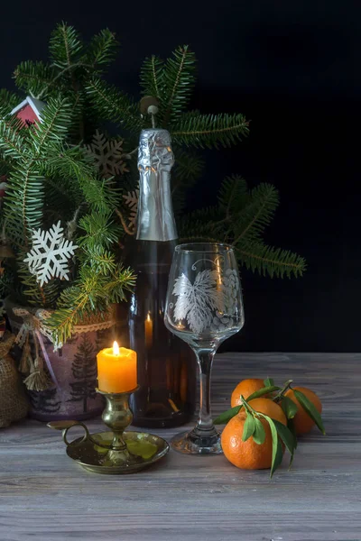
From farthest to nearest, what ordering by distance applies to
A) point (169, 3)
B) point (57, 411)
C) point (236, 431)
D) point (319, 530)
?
point (169, 3)
point (57, 411)
point (236, 431)
point (319, 530)

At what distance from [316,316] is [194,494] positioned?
61cm

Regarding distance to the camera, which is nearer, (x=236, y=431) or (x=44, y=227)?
(x=236, y=431)

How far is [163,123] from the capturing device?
98cm

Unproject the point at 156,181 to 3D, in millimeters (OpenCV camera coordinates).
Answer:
(-32, -120, 872)

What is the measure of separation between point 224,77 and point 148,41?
0.15 meters

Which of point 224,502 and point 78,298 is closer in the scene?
point 224,502

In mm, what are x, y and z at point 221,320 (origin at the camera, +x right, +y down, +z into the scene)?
(49, 59, 764)

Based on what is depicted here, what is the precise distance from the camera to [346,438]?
0.84m

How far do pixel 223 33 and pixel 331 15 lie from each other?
0.64 feet

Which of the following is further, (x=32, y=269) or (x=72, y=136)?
(x=72, y=136)

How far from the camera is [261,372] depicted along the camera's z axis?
110 cm

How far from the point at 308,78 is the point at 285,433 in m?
0.69

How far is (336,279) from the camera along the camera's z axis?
1216 mm

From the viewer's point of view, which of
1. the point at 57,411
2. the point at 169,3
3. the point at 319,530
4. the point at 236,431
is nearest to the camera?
the point at 319,530

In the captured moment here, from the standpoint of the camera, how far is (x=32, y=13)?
1155mm

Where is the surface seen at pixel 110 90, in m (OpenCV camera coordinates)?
(-0.10, -0.26, 0.95)

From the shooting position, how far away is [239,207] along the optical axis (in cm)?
108

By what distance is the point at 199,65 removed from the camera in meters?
1.17

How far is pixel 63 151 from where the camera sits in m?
0.84

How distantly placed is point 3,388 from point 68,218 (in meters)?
0.26

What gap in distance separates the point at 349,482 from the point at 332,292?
0.55 m

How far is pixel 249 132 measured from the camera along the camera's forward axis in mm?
1176
